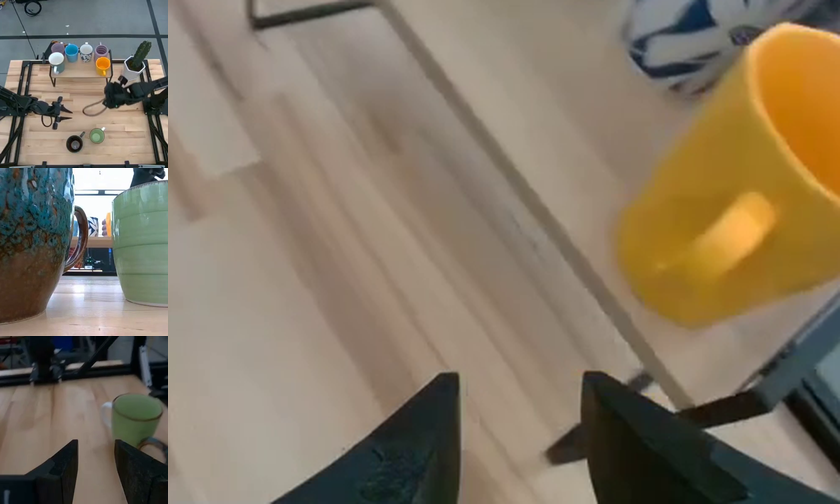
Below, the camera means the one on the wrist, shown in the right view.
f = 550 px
### For the gripper to line up with the orange mug located at 791,177, what vertical move in the gripper's frame is needed? Answer in m.
up 0.031 m

### Give the horizontal offset in the image from the fingertips to the orange mug located at 791,177. Answer in m.
right 0.085 m

### How far forward until the jaws are level with the orange mug located at 791,177? Answer in m.
0.072 m

